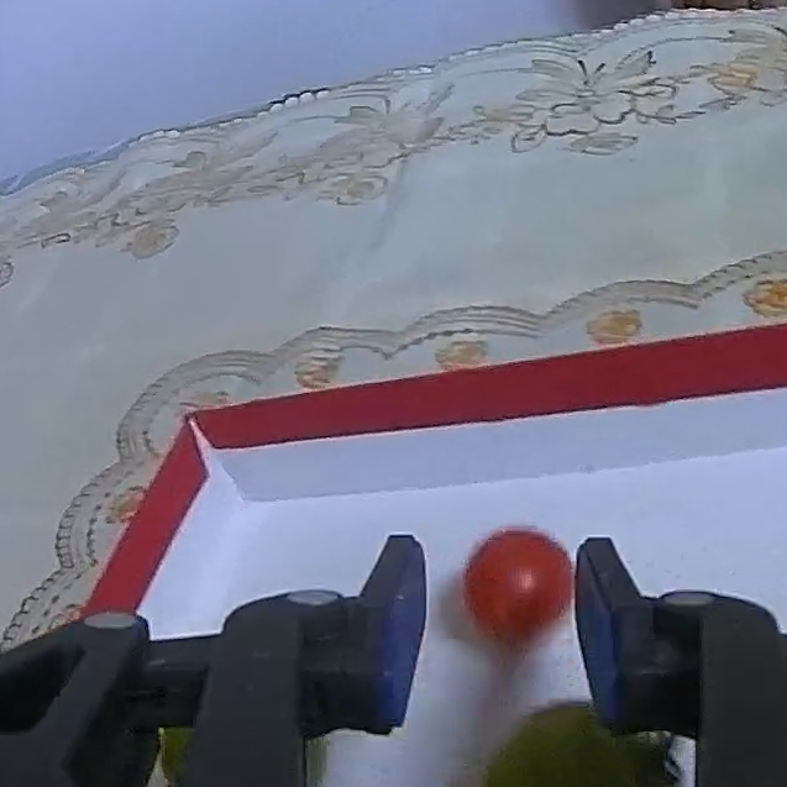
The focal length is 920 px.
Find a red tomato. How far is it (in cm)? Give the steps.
Location: (517, 575)
Edges: (518, 529), (518, 643)
Span in the image = 643 − 529 = 114 px
Real span ≈ 2.5 cm
Depth = focal length × real span / span in the image = 920 × 2.5 / 114 = 20.2 cm
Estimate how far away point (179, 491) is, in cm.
24.2
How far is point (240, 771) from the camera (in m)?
0.067
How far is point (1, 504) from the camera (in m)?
0.304
